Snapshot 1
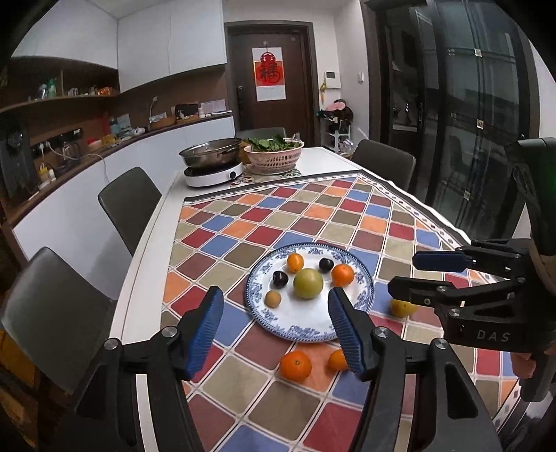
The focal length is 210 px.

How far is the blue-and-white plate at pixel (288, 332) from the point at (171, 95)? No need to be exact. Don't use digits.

Two thousand two hundred forty-eight millimetres

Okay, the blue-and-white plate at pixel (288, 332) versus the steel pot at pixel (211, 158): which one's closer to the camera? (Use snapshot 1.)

The blue-and-white plate

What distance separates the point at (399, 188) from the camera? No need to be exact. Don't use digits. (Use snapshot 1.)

Six hundred seventy millimetres

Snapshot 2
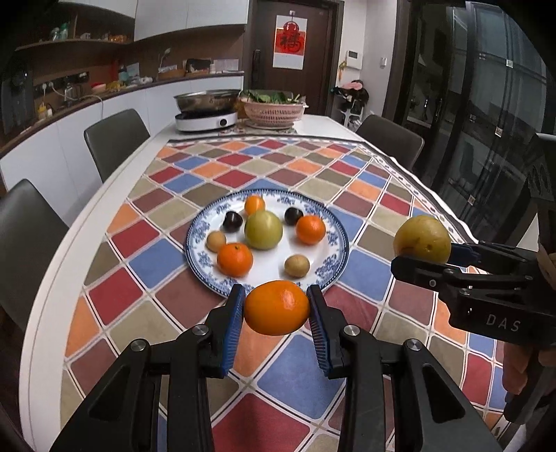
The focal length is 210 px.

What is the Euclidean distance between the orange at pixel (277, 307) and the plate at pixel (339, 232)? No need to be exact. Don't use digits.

Two hundred seventeen millimetres

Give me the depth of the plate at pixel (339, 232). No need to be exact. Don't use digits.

Two hundred ninety-five millimetres

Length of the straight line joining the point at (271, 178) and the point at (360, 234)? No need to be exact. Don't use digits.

Two hundred twelve millimetres

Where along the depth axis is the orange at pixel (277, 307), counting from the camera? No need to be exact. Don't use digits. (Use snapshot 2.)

One hundred two millimetres

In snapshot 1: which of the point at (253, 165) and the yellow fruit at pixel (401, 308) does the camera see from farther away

The point at (253, 165)

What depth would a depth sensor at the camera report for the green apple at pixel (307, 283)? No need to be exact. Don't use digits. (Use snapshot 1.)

Three hundred twenty-one millimetres

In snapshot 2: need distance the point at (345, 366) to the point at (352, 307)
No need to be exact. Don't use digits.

One hundred seventy-four millimetres

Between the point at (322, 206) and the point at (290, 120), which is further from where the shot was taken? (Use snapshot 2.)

The point at (290, 120)

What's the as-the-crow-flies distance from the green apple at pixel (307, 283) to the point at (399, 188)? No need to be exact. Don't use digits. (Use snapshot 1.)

Five hundred eighty-five millimetres

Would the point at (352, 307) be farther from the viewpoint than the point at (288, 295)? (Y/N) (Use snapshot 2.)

Y

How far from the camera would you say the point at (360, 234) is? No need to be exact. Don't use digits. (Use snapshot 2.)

Three hundred sixteen millimetres

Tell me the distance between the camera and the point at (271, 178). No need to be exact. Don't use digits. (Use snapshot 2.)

Four hundred twenty-four millimetres

